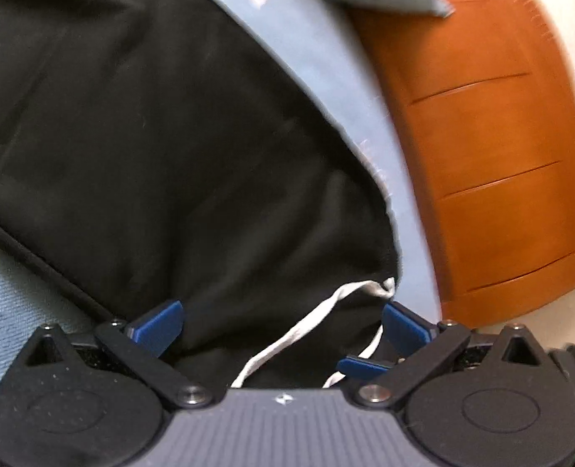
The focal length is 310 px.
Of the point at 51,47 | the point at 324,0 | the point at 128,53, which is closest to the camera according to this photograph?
the point at 51,47

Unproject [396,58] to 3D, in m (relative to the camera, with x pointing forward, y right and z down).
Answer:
(0.689, 0.291, -0.462)

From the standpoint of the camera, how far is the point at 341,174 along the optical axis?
343mm

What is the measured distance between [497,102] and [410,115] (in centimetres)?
25.2

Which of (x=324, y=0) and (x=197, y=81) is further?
(x=324, y=0)

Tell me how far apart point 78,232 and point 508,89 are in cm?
91.6

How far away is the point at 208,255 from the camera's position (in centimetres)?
16.4

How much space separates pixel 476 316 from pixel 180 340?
32.40 inches

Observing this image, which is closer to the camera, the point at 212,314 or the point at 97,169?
the point at 97,169

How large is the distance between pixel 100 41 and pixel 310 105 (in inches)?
8.43

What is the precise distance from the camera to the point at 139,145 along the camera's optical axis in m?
0.140

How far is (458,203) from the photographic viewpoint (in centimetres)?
69.4

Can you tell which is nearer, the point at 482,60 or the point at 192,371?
the point at 192,371

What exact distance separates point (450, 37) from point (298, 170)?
732 mm

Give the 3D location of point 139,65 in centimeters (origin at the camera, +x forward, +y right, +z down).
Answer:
(14.5, -8.5, -9.7)

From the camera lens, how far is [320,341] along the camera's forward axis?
0.214 metres

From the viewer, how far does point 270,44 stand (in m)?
0.297

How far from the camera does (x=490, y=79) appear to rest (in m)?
0.609

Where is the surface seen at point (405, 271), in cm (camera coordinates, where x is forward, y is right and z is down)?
(52.0, 21.0, 6.7)

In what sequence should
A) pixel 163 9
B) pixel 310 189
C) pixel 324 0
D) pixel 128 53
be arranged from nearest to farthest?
1. pixel 128 53
2. pixel 163 9
3. pixel 310 189
4. pixel 324 0

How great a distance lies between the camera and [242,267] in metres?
0.179

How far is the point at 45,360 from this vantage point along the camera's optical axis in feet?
0.232

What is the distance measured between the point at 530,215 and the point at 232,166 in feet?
2.597
